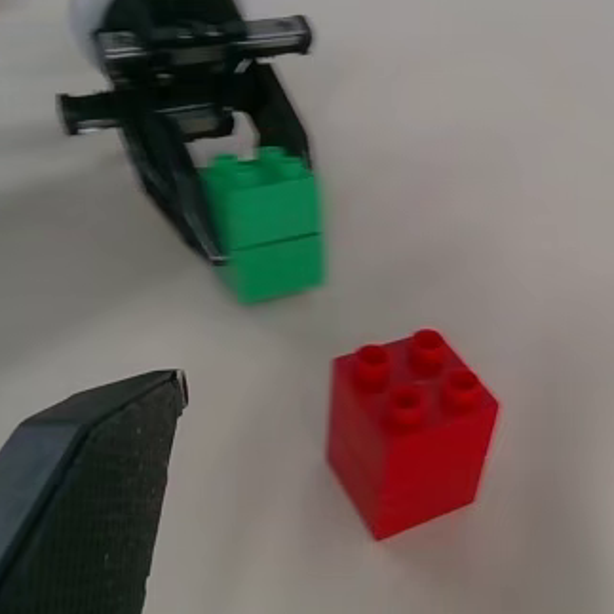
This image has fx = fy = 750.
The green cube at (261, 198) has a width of 35 millimetres.
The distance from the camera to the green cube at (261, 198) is 237 millimetres.
